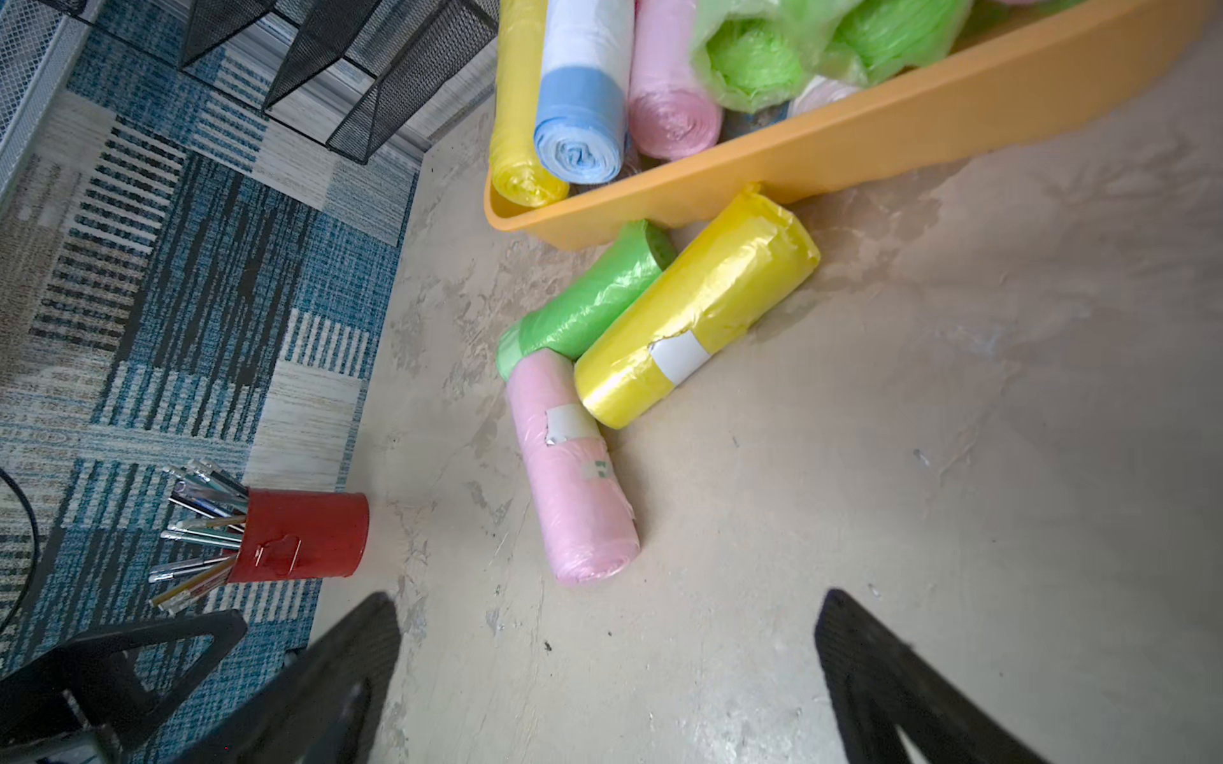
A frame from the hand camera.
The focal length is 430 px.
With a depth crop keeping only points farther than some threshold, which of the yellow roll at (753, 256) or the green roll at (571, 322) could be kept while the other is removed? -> The green roll
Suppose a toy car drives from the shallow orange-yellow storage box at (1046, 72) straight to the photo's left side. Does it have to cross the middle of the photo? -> Yes
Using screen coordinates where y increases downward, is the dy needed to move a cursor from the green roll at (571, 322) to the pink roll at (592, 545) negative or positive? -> Positive
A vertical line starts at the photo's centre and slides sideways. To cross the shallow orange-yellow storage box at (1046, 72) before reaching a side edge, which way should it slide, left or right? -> Right
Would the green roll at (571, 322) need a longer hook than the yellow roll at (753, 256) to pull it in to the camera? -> Yes
